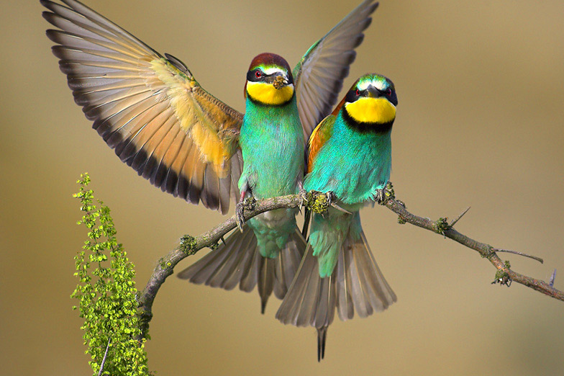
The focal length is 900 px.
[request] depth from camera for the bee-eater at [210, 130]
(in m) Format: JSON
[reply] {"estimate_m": 0.71}
